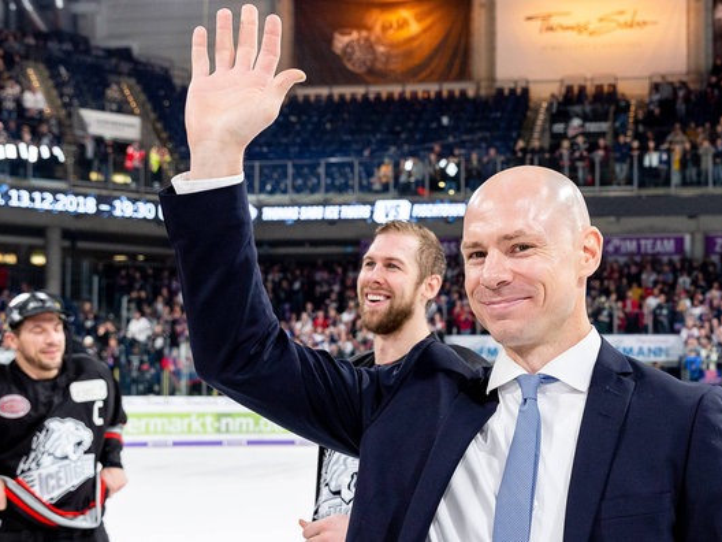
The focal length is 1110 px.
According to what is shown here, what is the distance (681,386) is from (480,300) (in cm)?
32

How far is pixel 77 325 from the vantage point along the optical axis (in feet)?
58.8

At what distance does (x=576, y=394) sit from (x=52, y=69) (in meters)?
25.9

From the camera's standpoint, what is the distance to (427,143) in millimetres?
25394

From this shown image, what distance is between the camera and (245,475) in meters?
10.8

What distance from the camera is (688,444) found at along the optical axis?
1530 millimetres

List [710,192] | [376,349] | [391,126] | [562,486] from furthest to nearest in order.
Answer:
[391,126] > [710,192] > [376,349] > [562,486]

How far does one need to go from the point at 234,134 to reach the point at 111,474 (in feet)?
10.2

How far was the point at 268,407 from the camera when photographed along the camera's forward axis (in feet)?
5.82

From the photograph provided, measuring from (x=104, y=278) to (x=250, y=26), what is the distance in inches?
804

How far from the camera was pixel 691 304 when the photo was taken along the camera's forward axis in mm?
19613

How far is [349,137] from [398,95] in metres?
3.50

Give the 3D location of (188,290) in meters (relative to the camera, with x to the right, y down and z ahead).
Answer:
(-0.26, 0.03, 1.65)

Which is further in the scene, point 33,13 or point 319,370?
point 33,13

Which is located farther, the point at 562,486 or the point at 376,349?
the point at 376,349

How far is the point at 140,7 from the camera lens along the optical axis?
29982 millimetres

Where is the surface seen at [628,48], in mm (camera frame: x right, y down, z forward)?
(6895, -5732, 28610)

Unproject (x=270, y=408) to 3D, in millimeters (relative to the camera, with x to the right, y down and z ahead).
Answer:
(-146, 221, 1776)

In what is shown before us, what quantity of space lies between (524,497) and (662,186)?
19.1 meters

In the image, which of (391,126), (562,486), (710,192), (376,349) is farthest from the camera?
(391,126)

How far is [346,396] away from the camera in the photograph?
71.9 inches

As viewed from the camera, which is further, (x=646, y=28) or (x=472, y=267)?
(x=646, y=28)

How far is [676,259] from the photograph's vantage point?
2301 centimetres
